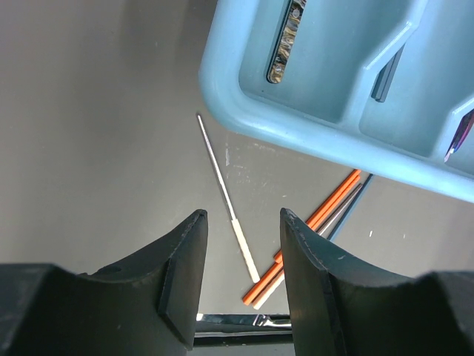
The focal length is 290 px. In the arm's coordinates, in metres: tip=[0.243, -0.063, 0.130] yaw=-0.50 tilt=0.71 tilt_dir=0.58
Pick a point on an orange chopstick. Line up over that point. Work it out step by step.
Orange chopstick: pixel (315, 219)
Where the gripper would land: (194, 170)
Offset right in the image ≈ 0.129 m
Offset up in the image ≈ -0.065 m
Image right, in the arm's axes = (cos(yaw), sin(yaw)) = (cos(-0.50), sin(-0.50)) = (0.878, -0.479)
Image up, in the arm's axes = (-sin(yaw), cos(yaw)) = (0.479, 0.878)
Move = offset right × image right + offset up × image up = 0.129 × (0.878, -0.479) + (-0.065) × (0.479, 0.878) = (0.082, -0.119) m
New position = tip + move = (0.243, -0.063) + (0.082, -0.119) = (0.325, -0.182) m
Distance to move = √(0.082² + (-0.119)²) = 0.145 m
Lined up to begin with (within 0.02 m)? 0.145 ≥ 0.02, so no
